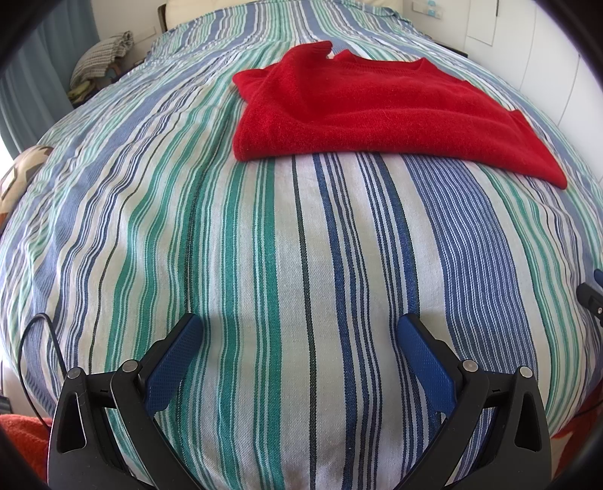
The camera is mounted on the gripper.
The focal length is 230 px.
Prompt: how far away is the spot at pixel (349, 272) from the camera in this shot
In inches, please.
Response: roughly 4.0in

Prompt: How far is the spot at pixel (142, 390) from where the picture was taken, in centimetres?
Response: roughly 5.1cm

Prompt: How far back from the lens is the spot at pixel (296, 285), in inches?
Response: roughly 3.9in

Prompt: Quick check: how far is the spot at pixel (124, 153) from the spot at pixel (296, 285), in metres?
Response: roughly 0.227m

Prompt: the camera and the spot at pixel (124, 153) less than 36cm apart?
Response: yes

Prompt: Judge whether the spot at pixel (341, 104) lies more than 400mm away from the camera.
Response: no

